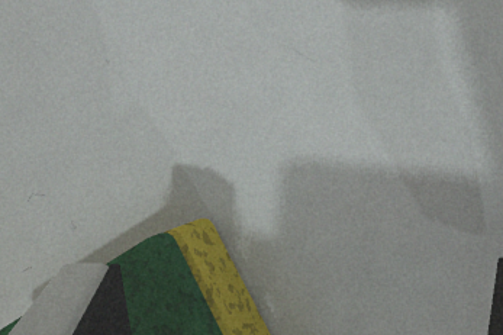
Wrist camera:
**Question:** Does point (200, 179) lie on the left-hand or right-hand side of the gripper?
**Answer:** left

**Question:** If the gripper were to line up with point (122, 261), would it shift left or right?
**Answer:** left

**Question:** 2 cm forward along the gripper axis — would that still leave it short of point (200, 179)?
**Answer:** Yes

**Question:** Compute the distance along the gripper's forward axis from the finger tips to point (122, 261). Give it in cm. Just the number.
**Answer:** 1.6

